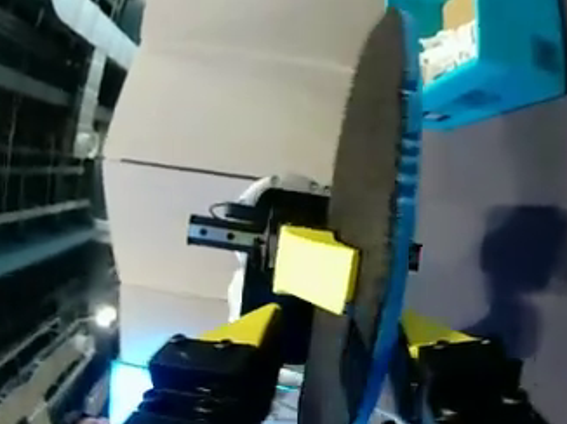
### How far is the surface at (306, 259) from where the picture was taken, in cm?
I'd estimate 12.9 cm.

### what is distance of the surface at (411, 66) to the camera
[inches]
That's 3.1 in.

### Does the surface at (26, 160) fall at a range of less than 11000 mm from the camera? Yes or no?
yes

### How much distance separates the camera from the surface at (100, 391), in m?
5.985 m or so.

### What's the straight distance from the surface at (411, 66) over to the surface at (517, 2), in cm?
About 39.2 cm, straight-line.

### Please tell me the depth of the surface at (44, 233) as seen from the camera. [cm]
Roughly 537.0 cm.

